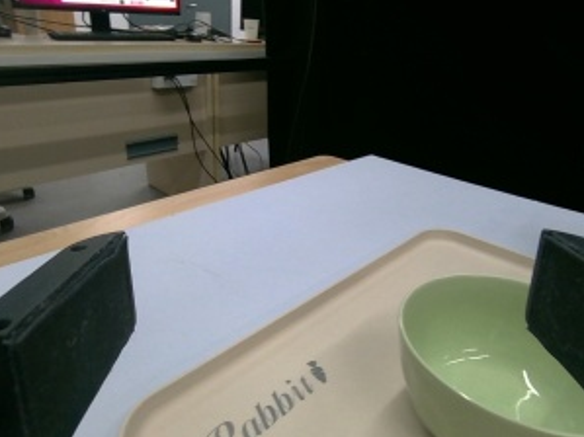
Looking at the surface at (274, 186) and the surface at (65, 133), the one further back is the surface at (65, 133).
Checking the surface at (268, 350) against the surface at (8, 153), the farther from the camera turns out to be the surface at (8, 153).
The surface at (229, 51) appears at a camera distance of 132 centimeters.
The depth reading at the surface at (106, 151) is 137 centimeters.
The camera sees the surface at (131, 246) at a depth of 41 centimeters.
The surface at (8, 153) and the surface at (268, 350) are 122 centimeters apart.
